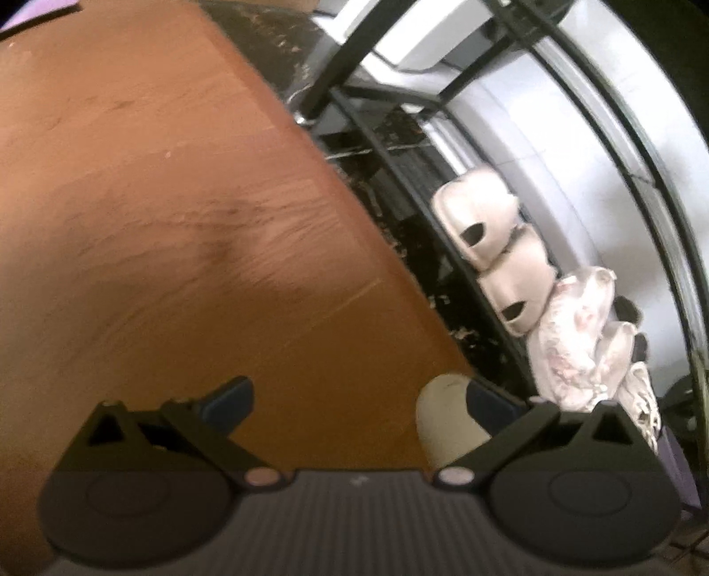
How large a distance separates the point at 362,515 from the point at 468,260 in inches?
11.54

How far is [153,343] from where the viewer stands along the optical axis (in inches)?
6.68

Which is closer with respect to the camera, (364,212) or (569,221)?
(364,212)

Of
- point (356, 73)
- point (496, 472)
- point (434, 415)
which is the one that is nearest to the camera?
point (496, 472)

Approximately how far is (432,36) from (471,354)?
0.646 meters

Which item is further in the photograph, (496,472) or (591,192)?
(591,192)

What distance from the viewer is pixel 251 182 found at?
0.837 ft

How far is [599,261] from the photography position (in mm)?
1210

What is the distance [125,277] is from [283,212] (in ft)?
0.458

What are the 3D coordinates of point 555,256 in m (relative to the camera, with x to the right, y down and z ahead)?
(0.509, -0.115, 0.727)

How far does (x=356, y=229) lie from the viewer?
0.307m

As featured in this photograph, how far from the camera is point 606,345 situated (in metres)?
0.338

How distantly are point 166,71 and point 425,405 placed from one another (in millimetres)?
425

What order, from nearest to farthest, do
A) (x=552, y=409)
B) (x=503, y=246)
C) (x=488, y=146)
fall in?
(x=552, y=409)
(x=503, y=246)
(x=488, y=146)

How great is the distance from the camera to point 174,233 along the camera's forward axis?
0.201m

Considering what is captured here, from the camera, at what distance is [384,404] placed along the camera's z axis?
9.85 inches

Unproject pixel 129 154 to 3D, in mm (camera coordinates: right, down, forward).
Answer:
(-181, -117, 195)

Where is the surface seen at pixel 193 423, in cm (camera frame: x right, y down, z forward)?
(-4.5, 3.3, 7.7)

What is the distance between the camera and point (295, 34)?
42.1 centimetres

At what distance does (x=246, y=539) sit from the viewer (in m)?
0.040

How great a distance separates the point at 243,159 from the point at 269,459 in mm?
241

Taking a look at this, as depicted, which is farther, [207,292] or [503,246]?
[503,246]

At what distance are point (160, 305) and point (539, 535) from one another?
0.213 metres
